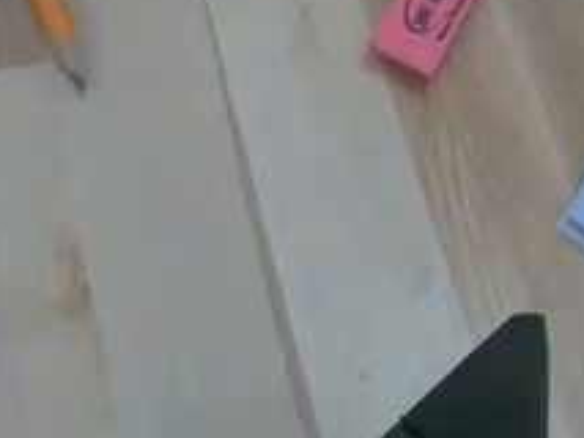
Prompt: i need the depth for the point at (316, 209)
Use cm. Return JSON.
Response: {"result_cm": 24.4}

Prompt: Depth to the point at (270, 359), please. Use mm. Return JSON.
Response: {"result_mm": 228}

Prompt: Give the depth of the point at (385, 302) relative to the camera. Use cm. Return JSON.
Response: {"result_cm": 23.4}

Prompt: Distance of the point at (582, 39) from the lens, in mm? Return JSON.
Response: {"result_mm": 269}

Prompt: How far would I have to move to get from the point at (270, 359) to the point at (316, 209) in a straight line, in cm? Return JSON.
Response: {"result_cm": 4.2}

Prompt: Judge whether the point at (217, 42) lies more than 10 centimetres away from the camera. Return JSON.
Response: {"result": true}

